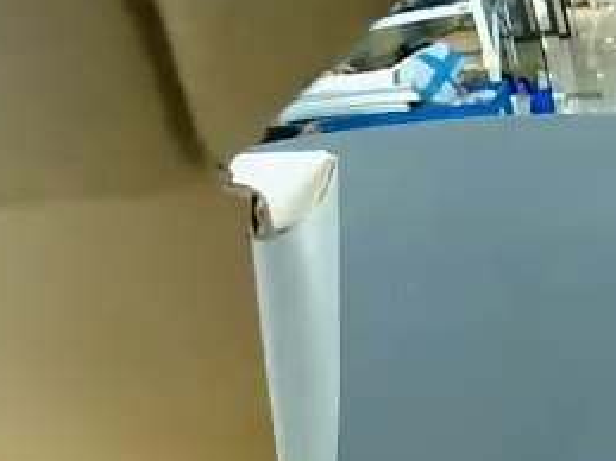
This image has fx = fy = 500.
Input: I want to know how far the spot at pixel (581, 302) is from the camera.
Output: 23.5 cm
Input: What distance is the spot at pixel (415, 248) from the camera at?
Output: 33.7 cm
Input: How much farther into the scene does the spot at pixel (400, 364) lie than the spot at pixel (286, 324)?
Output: 18.1 cm
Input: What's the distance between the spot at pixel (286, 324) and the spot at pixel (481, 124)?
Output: 50.0 cm
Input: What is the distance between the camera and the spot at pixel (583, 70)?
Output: 311.5 cm
